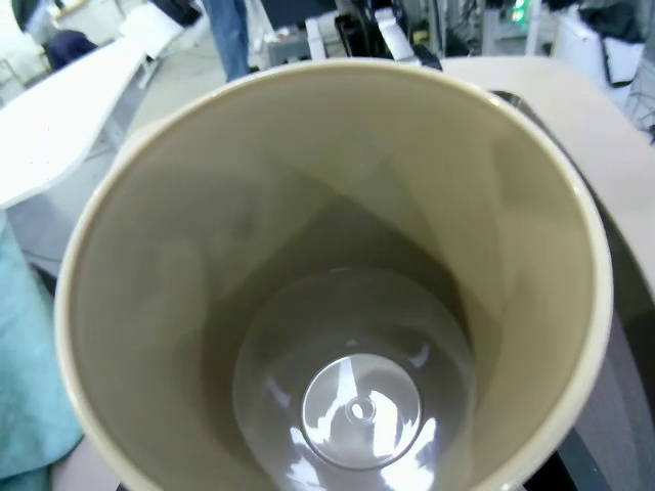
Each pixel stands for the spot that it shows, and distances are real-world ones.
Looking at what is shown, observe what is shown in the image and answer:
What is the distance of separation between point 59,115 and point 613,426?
88.9 centimetres

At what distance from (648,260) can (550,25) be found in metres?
2.78

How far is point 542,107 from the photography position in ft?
1.08

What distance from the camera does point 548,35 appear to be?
2126 mm

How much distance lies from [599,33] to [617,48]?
0.447ft

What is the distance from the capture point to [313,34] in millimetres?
1495

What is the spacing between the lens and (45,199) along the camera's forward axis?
196.2 centimetres

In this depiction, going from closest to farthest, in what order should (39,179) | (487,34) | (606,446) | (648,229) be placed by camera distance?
(606,446) → (648,229) → (39,179) → (487,34)

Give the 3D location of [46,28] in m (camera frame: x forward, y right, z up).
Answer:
(2.586, -2.974, 2.362)

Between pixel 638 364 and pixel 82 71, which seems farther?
pixel 82 71

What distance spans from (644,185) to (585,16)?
1.84m

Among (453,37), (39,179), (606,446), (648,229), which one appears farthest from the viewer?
(453,37)

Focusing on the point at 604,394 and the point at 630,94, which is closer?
the point at 604,394

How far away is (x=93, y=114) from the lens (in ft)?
1.71

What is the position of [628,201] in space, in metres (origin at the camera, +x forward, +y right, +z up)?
(0.245, 0.261, 0.043)

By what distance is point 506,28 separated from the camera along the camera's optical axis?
214.8 centimetres

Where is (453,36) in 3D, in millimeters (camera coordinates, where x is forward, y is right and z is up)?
(1720, 692, 1174)

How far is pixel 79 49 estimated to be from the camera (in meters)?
2.31

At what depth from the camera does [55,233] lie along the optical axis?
171.1cm

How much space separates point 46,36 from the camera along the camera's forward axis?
8.754 feet

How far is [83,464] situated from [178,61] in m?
3.31

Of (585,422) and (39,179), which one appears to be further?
(39,179)

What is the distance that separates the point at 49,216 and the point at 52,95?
5.154ft
